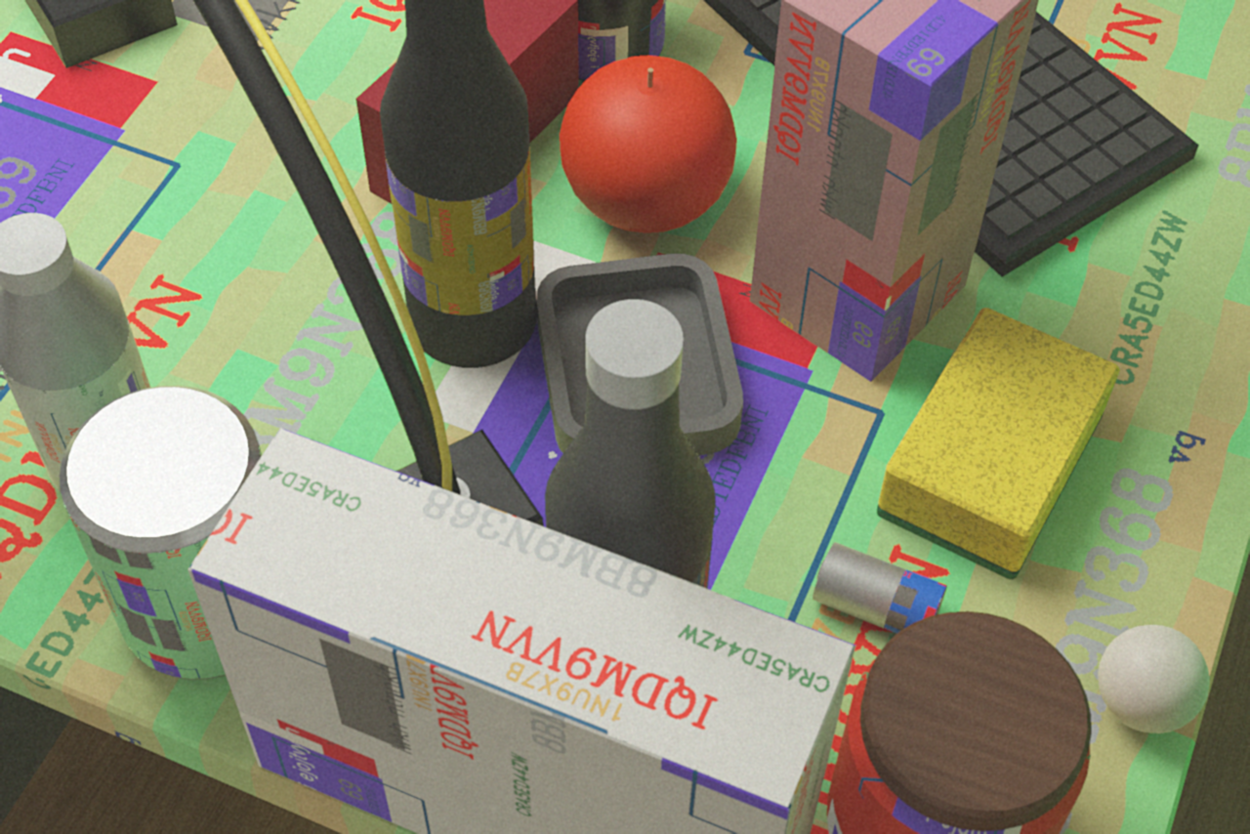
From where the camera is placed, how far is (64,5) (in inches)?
37.03

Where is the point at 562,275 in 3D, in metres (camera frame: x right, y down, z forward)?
(-0.029, -0.065, 0.861)

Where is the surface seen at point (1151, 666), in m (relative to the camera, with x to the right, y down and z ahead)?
(0.205, 0.097, 0.726)

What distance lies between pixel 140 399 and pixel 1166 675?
0.41 m

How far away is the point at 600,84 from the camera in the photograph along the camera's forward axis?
33.81 inches

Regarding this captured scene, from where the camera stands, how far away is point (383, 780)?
0.69 meters

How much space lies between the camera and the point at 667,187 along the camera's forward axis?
0.85 metres

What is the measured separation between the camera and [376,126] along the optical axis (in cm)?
86.8

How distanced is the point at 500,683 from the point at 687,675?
0.194 ft

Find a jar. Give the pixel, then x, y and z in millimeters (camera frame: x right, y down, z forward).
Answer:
(962, 733), at (116, 109, 643)

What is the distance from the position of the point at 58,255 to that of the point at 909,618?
363 millimetres

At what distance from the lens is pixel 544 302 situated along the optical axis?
85.2cm

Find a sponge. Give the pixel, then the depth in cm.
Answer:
(996, 442), 78.8 cm

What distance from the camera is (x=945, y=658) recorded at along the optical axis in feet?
2.16

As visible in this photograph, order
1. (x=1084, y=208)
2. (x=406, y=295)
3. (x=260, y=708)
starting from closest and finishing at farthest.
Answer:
1. (x=260, y=708)
2. (x=406, y=295)
3. (x=1084, y=208)

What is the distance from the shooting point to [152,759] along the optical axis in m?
1.60

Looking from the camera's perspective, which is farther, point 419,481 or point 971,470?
point 971,470

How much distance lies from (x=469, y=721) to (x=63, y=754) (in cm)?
109.7

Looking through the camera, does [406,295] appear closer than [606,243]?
Yes
